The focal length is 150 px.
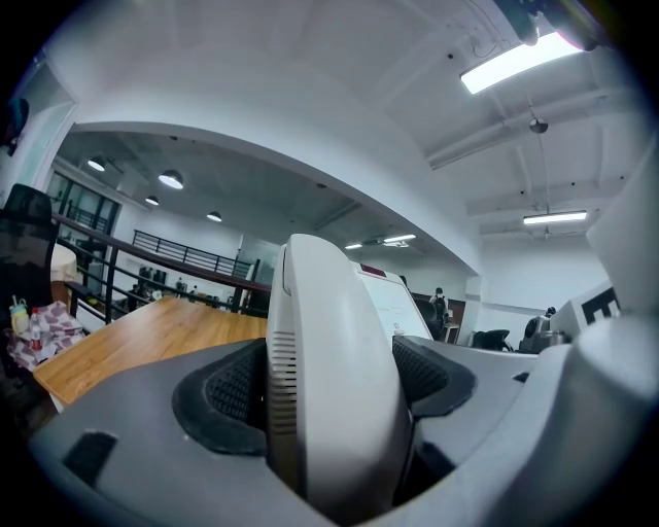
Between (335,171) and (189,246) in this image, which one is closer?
(335,171)

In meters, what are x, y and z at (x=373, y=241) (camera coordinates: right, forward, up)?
(1.497, 5.263, 0.746)

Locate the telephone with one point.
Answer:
(335,391)

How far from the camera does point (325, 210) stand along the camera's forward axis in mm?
5141

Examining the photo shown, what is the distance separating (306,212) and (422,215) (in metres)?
4.342

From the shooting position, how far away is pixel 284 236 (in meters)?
6.511

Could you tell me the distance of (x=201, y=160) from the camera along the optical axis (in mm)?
3041

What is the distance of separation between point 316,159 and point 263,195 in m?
4.230

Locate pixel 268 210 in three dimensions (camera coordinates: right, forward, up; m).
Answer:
(-2.562, 5.998, 2.168)

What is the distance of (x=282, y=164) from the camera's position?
1.331 metres

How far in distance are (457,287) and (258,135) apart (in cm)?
527.4

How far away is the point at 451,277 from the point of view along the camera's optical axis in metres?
3.883

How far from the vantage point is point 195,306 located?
0.834 meters

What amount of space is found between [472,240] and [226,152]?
6207 mm

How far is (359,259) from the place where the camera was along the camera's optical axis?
7.920m

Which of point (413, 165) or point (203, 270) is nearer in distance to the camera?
point (203, 270)

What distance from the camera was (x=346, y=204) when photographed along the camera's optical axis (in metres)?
4.470
